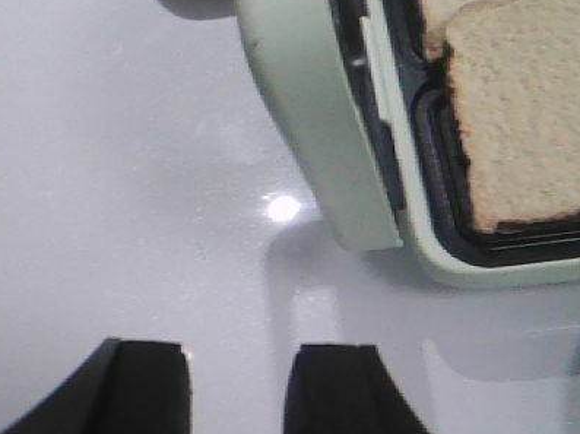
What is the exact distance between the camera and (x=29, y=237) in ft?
1.590

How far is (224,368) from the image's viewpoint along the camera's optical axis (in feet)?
1.394

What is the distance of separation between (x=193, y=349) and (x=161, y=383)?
1.109 feet

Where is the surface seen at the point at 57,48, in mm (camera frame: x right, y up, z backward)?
(-186, 134, -566)

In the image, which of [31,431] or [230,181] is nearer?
[31,431]

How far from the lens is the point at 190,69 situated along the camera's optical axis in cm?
53.9

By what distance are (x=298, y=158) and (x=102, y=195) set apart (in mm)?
264

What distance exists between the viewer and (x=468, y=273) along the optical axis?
37.5cm

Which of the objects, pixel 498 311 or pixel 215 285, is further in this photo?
pixel 215 285

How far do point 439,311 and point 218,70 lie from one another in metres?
0.242

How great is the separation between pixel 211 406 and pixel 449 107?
22.4 centimetres

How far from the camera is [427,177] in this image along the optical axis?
406mm

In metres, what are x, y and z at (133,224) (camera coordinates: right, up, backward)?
(-0.106, -0.005, -0.480)

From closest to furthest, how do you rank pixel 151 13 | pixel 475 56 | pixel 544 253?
pixel 544 253, pixel 475 56, pixel 151 13

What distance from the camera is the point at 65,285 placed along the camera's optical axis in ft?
1.520

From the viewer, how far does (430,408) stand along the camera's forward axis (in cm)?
40.2

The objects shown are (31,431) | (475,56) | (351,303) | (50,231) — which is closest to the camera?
(31,431)

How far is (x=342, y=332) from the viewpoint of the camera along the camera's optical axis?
42.8 centimetres

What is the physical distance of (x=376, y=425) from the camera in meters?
0.093

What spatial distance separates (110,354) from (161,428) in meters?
0.021

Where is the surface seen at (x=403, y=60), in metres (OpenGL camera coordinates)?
(0.069, 0.096, -0.446)

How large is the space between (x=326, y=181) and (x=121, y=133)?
0.912 ft

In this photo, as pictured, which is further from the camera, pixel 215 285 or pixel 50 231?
pixel 50 231
